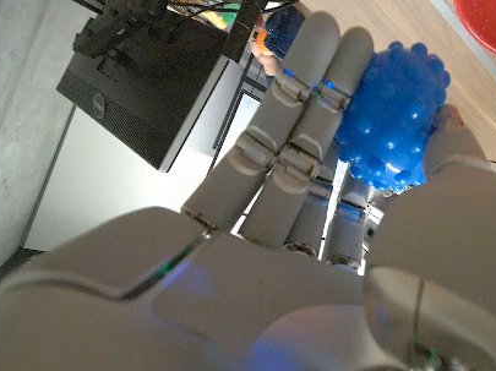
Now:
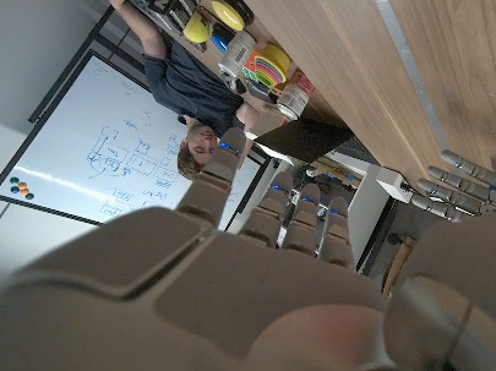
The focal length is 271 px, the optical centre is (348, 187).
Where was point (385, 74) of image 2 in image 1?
[486, 96]
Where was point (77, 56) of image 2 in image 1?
[235, 96]
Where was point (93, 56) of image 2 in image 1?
[244, 94]
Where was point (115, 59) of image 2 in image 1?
[254, 91]
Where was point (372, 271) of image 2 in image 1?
hidden
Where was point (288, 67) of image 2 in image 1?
hidden
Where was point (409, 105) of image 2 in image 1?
out of view
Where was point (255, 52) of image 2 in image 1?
hidden
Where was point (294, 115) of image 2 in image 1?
hidden
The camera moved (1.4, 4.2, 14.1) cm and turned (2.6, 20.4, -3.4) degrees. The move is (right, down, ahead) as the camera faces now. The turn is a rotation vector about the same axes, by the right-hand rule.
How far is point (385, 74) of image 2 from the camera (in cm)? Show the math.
In image 1: (486, 96)
Lens distortion: small, but non-square pixels can throw off triangulation
Depth by eye ≈ 41.8 cm
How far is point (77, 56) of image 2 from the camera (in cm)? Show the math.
In image 1: (235, 96)
Lens distortion: small, but non-square pixels can throw off triangulation
Depth by eye ≈ 131.8 cm
